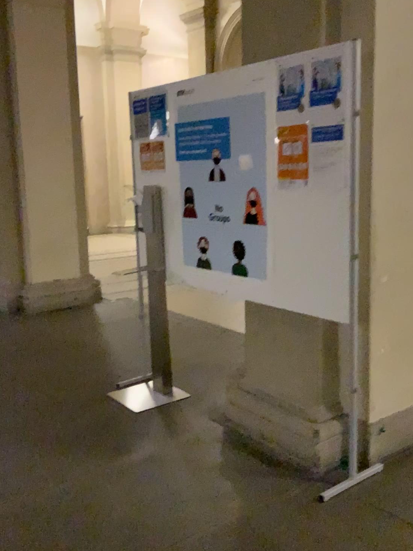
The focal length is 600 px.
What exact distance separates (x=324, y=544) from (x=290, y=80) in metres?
1.97

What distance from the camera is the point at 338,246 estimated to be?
2659 millimetres

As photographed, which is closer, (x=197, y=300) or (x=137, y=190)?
(x=137, y=190)

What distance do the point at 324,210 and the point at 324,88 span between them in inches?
20.8

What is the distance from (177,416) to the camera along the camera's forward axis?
140 inches

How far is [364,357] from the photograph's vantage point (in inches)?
112

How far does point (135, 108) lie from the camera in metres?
3.75

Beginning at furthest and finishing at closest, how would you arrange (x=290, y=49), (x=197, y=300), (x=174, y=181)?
(x=197, y=300) → (x=174, y=181) → (x=290, y=49)

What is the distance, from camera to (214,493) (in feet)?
8.86

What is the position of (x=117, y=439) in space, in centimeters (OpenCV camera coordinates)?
(-47, 87, 325)

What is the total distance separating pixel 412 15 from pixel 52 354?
3.46 metres

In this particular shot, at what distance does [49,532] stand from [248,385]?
50.1 inches

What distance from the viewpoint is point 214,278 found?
3.36 meters

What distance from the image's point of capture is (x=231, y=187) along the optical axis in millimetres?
3167

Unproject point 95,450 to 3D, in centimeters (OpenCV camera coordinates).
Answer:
(-57, 90, 313)

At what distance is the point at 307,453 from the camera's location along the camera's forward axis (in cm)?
286

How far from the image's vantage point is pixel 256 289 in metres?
3.10

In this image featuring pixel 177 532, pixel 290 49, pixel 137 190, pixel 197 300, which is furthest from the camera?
pixel 197 300

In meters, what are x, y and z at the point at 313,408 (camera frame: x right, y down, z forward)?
(0.52, 0.64, 2.92)

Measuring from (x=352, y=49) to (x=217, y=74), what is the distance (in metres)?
0.86

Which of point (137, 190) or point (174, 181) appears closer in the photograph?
point (174, 181)

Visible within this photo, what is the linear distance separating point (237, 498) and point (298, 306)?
2.97ft
